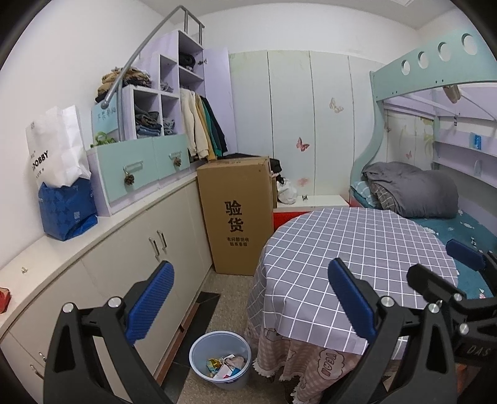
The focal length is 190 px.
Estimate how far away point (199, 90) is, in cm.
150.7
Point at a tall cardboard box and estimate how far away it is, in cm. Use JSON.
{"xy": [235, 188], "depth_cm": 116.2}
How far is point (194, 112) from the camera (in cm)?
120.6
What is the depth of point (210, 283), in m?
1.33
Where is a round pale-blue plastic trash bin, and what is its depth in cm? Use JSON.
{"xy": [216, 344], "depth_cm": 69.1}
